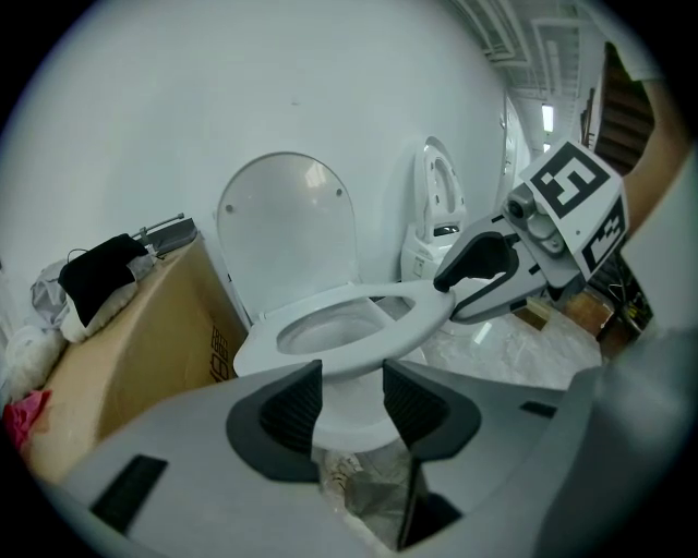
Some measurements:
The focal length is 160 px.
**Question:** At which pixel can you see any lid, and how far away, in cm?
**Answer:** x=289, y=235, 39.1 cm

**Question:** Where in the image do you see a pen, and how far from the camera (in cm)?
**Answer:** This image doesn't seem to have a pen in it.

